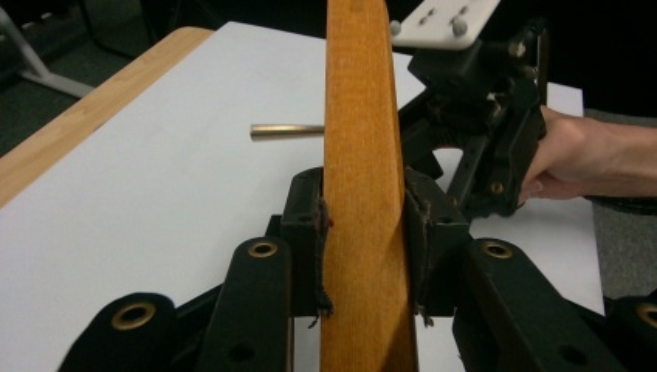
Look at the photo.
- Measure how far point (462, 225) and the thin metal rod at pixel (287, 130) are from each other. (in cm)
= 17.0
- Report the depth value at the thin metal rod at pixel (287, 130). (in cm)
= 22.3
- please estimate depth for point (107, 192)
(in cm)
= 31.5
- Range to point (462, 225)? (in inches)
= 2.7
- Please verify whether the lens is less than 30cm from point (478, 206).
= yes
